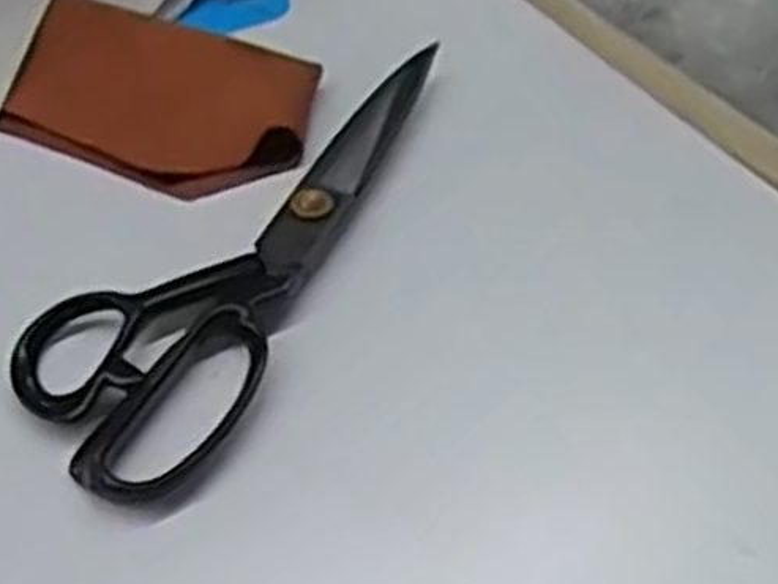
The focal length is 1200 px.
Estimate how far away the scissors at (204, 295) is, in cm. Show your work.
Edges: (8, 365), (431, 69)
Real size parallel to the image plane ≈ 19.8 cm
Apparent size = √((431 - 8)² + (365 - 69)²) = 516 px
Depth = focal length × real size / apparent size = 1200 × 19.8 / 516 = 46.0 cm
